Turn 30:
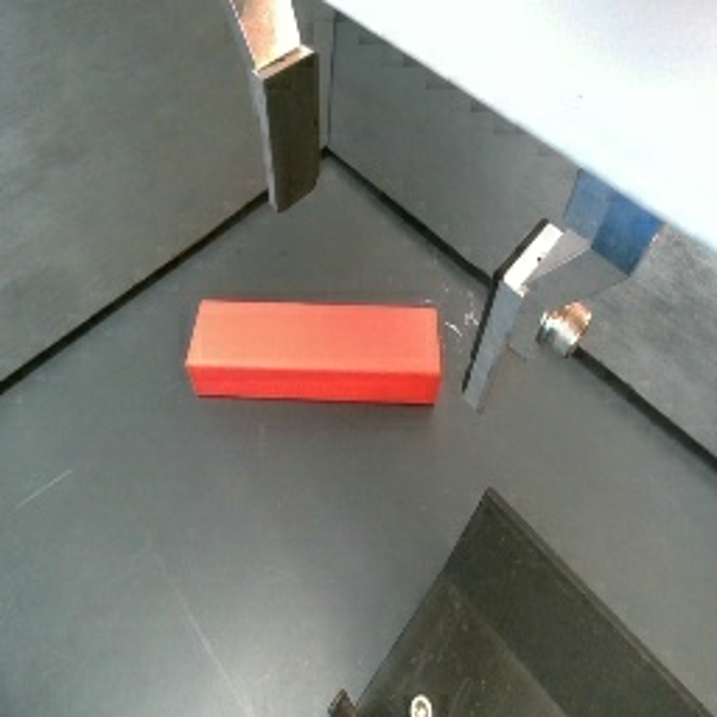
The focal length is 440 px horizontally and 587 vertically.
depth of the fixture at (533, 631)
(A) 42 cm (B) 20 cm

B

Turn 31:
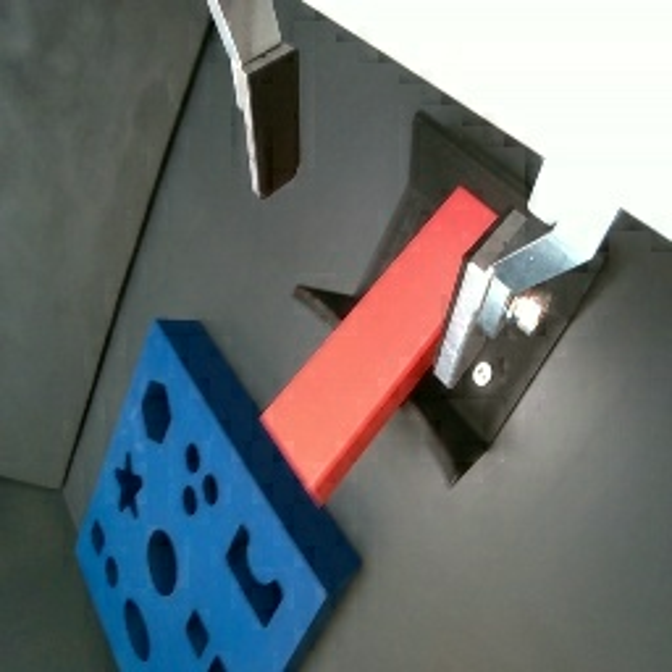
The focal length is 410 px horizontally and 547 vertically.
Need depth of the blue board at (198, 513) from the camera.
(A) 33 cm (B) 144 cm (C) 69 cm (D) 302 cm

A

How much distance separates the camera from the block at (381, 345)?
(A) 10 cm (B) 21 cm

B

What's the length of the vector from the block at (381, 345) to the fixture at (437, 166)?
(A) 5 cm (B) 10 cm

B

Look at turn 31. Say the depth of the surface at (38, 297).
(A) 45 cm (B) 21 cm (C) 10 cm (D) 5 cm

A

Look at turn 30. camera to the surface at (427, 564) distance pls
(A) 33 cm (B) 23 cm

B

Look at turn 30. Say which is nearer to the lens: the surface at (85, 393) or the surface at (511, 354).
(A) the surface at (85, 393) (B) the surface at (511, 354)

B

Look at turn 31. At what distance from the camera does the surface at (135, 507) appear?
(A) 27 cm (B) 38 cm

B

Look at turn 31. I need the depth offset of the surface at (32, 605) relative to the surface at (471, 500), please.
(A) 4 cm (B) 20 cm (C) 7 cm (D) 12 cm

B

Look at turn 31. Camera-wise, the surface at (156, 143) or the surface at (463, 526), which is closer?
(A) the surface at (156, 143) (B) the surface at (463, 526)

B

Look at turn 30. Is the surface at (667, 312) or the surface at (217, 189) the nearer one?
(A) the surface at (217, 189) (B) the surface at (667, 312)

B

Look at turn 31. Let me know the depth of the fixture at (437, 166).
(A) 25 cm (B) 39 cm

A

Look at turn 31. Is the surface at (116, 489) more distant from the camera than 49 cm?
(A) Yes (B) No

B

